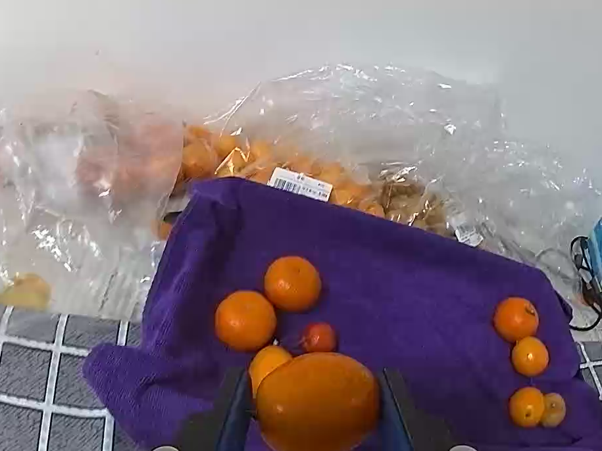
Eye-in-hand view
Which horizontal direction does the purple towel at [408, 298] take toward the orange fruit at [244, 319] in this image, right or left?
left
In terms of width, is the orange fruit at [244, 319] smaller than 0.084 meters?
yep
